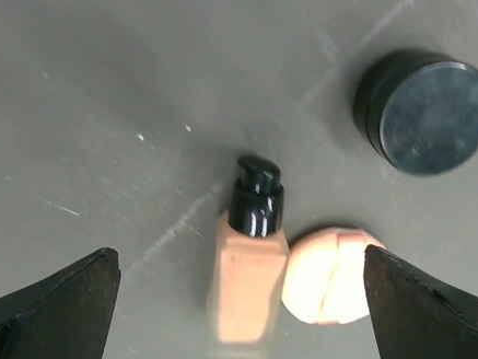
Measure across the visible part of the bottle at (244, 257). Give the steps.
Physical size ≈ 3.1 cm
Opposite edges: (215, 254), (286, 263)
Size in the image = √((286 - 215)² + (263 - 254)²) = 72 px
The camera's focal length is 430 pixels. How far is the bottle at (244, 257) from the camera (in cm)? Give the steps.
Distance from the camera = focal length · physical size / size in the image = 430 · 3.1 / 72 = 18.5 cm
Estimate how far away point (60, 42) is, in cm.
17.0
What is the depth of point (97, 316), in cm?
12.8
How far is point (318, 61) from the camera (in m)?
0.178
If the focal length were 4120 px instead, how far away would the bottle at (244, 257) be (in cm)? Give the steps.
Distance from the camera = focal length · physical size / size in the image = 4120 · 3.1 / 72 = 177.4 cm
